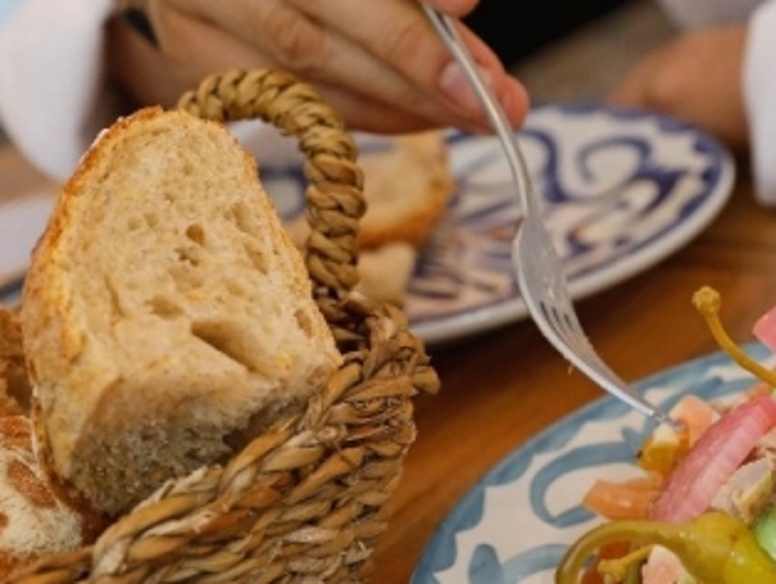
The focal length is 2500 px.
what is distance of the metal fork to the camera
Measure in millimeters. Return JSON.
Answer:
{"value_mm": 747}
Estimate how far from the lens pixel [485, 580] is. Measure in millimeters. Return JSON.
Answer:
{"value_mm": 654}
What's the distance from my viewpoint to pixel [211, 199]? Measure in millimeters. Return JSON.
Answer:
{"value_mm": 627}
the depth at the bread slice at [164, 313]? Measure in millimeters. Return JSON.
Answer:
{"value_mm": 601}
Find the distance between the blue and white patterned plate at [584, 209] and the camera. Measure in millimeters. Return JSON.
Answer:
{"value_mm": 951}
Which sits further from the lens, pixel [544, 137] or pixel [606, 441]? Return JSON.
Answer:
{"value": "pixel [544, 137]"}
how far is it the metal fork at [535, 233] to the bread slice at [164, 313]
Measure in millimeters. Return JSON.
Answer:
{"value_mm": 172}
